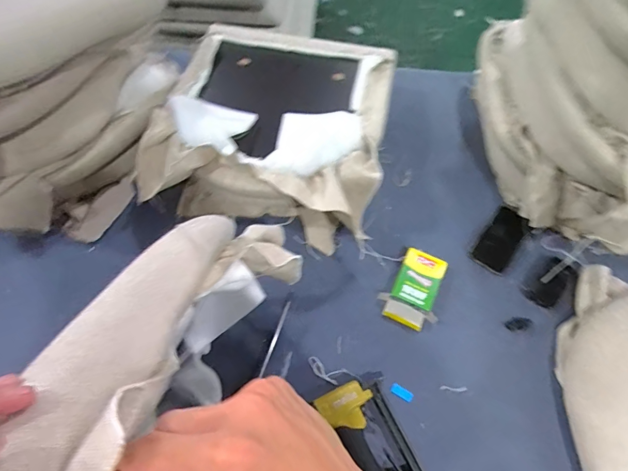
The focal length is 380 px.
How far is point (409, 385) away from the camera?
660 millimetres

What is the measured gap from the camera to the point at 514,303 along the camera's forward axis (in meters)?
0.721

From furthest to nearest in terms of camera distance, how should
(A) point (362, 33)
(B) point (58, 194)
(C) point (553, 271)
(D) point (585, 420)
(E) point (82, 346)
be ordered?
1. (A) point (362, 33)
2. (B) point (58, 194)
3. (C) point (553, 271)
4. (D) point (585, 420)
5. (E) point (82, 346)

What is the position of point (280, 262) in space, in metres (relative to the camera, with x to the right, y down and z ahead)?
(-0.043, 0.035, 0.501)

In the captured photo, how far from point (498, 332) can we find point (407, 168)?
15.53 inches

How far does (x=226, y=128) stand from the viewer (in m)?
0.725

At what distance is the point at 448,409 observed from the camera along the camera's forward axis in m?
0.638

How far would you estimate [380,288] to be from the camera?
0.734m

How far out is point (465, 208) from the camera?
83.8 centimetres

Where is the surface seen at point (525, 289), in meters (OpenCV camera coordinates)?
(0.413, 0.105, 0.733)

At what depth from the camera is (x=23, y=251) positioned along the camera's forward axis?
789mm

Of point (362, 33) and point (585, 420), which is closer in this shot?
point (585, 420)

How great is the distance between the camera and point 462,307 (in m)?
0.721

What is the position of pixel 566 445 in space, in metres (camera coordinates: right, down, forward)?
(0.404, 0.335, 0.602)

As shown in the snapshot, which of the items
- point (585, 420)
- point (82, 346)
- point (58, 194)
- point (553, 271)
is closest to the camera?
point (82, 346)

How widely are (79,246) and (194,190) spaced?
10.44 inches

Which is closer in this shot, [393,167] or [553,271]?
[553,271]

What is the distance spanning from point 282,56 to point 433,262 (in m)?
0.559

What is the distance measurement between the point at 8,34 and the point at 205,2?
89.9 centimetres

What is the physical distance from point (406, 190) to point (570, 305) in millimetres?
391

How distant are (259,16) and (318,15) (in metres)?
0.857

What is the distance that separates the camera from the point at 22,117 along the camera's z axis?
67.9cm

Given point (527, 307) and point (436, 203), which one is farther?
point (436, 203)
